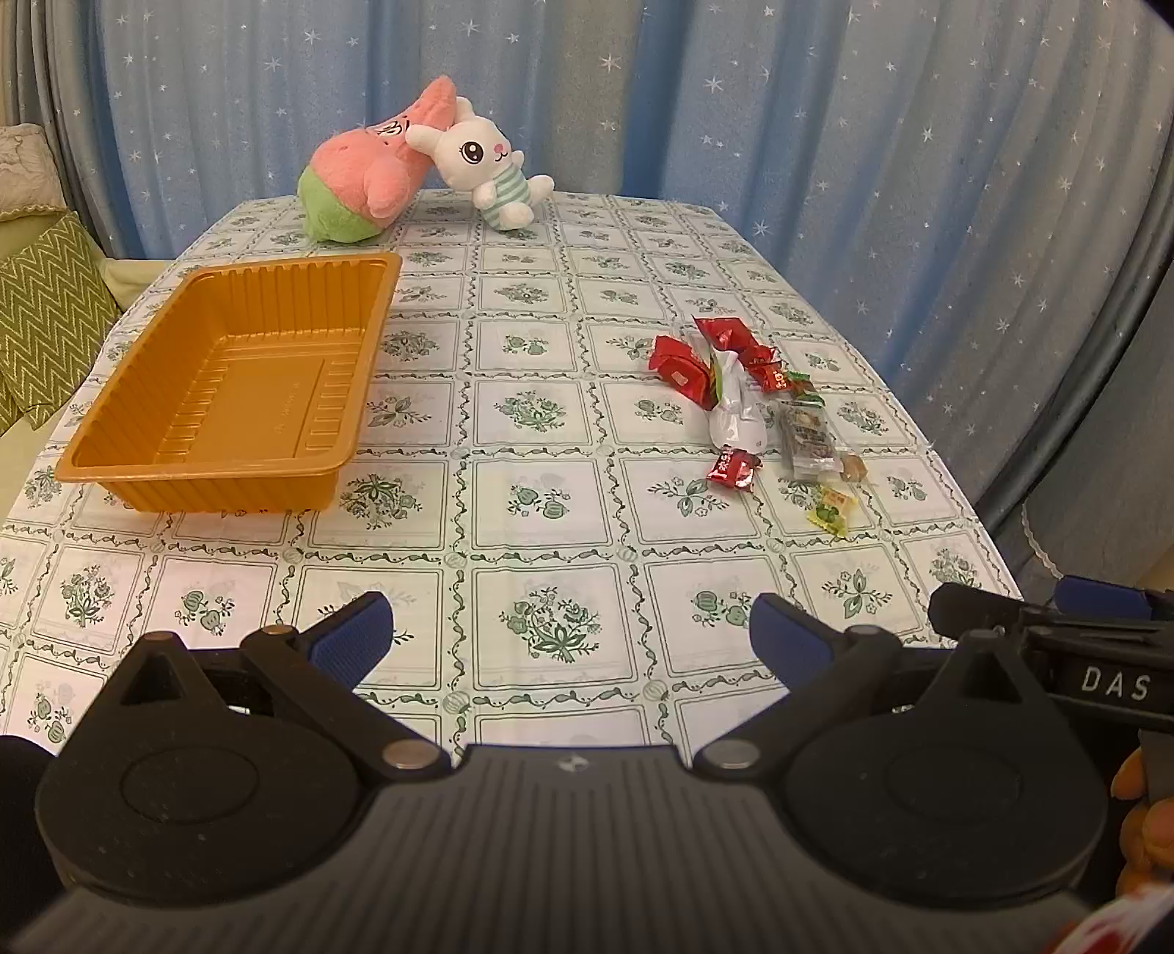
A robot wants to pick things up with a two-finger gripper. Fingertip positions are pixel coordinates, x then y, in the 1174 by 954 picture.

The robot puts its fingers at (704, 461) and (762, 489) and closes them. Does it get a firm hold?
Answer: Yes

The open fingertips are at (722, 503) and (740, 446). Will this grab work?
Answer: No

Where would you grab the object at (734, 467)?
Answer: [[703, 458], [765, 487]]

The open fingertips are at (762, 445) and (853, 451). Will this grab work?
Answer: Yes

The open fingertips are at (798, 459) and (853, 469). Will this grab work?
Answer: No

